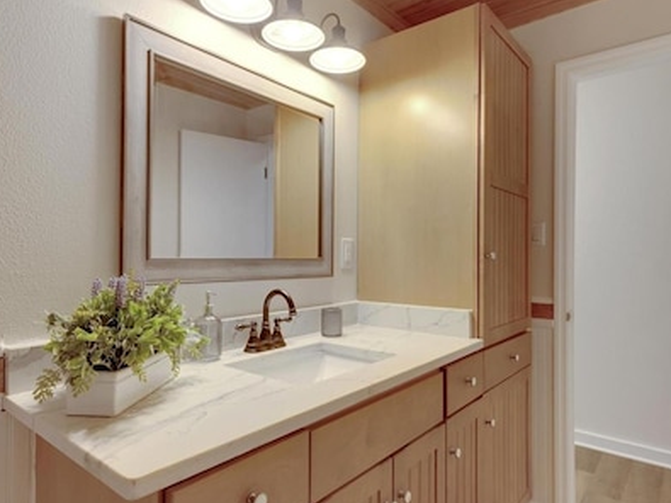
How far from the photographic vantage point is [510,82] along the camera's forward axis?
72.5 inches

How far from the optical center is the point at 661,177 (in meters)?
2.58

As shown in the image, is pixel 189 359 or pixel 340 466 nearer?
pixel 340 466

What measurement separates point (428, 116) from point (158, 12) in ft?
3.33

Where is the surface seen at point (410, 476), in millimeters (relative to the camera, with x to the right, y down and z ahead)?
(199, 603, 1162)

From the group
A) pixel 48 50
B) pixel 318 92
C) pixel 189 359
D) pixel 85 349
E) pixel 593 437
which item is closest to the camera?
pixel 85 349

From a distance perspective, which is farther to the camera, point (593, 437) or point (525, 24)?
point (593, 437)

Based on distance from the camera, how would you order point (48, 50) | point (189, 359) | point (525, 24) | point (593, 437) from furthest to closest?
point (593, 437) → point (525, 24) → point (189, 359) → point (48, 50)

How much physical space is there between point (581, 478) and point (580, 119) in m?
2.19

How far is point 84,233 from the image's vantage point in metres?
1.07

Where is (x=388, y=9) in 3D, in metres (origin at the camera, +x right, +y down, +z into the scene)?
(0.25, -1.14, 2.03)

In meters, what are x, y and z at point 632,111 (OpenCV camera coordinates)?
(1.82, -0.86, 2.67)

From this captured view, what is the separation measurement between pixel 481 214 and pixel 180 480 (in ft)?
4.27

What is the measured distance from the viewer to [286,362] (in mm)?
1407

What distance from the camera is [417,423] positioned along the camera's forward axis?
46.9 inches

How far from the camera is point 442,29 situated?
5.53ft

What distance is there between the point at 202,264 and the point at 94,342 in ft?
1.76

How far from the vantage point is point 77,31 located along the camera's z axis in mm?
1057

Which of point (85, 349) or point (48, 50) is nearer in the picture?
point (85, 349)

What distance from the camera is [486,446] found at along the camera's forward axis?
62.7 inches

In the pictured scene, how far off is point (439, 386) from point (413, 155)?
3.01ft

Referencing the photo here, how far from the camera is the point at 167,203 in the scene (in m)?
1.24

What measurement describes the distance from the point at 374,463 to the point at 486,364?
2.44 feet
